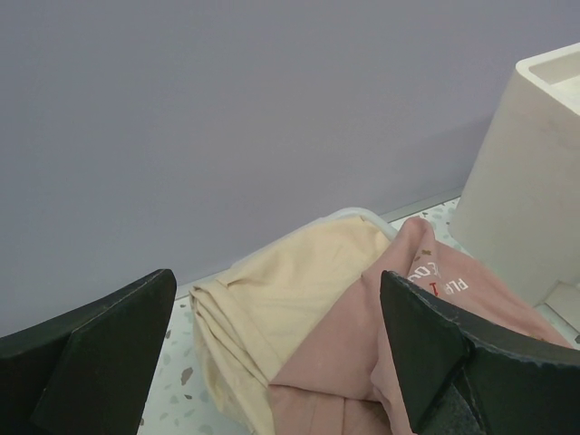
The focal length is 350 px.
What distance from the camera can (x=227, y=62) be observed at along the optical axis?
352 mm

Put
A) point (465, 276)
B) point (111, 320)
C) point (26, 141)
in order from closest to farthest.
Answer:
1. point (111, 320)
2. point (26, 141)
3. point (465, 276)

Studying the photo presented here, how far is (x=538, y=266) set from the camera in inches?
17.93

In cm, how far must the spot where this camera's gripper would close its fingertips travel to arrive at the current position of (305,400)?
18.5

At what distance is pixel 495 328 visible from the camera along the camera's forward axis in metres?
0.087

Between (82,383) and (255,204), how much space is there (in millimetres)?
425

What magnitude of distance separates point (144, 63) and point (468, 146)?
0.527 m

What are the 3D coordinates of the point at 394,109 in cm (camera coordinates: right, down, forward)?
(13.5, -15.2, 48.2)

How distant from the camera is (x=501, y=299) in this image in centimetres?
36.0

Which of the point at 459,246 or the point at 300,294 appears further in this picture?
the point at 459,246

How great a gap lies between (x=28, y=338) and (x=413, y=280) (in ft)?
0.949

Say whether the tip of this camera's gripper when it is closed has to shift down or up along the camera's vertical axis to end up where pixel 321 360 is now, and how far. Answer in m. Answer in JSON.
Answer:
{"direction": "down", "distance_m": 0.095}

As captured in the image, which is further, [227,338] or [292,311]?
[292,311]

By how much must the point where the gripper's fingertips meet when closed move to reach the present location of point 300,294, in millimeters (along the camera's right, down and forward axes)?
(13, 56, 240)

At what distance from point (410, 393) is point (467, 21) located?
47.2 centimetres

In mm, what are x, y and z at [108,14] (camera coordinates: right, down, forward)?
(-155, -169, 288)

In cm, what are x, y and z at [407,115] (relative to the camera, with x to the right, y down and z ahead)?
(15.9, -14.9, 50.1)

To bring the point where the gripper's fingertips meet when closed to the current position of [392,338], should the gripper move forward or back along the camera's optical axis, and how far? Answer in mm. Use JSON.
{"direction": "back", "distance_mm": 19}

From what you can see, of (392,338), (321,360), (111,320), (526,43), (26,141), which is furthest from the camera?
(526,43)

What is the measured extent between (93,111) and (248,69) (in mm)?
157

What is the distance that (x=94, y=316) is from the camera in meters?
0.092

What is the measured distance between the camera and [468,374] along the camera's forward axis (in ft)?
0.248

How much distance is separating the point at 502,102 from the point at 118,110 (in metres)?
0.435

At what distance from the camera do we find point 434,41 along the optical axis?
43.1cm

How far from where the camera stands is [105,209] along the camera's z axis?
415 mm

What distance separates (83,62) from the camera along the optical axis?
0.998 ft

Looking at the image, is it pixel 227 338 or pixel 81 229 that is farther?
pixel 81 229
